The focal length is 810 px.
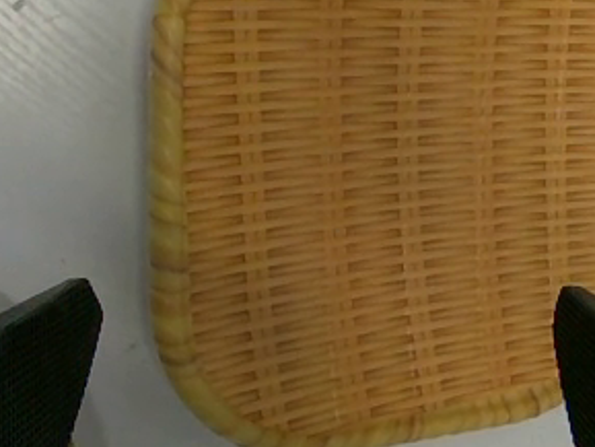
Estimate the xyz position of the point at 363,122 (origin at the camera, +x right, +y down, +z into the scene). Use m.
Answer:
(0.024, -0.036, 0.285)

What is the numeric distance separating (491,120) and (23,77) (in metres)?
0.17

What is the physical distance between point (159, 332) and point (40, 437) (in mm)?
130

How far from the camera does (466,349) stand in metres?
0.31

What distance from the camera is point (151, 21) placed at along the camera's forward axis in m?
0.26

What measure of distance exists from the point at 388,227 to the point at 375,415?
0.07 metres

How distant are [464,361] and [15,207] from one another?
17.1cm

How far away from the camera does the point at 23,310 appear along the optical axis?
0.13m

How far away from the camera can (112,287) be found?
27.1 centimetres

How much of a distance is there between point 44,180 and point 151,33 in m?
0.06

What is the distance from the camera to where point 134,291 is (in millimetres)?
274

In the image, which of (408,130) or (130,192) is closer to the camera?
(130,192)

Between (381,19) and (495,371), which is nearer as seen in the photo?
(381,19)

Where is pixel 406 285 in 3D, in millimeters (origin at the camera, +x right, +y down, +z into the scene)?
(41, 23, 299)

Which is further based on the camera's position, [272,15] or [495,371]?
[495,371]

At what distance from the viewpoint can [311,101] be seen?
275 mm

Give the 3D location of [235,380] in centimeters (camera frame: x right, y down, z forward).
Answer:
(-2.0, 5.2, 27.3)

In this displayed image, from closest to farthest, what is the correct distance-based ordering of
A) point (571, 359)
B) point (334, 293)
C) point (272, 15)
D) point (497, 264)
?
1. point (571, 359)
2. point (272, 15)
3. point (334, 293)
4. point (497, 264)

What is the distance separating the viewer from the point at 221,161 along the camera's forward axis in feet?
0.86

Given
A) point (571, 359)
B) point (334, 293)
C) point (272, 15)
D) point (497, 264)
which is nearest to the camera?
point (571, 359)

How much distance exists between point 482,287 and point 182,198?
126 millimetres

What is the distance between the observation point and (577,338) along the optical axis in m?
0.13

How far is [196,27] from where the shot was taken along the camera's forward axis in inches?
9.83
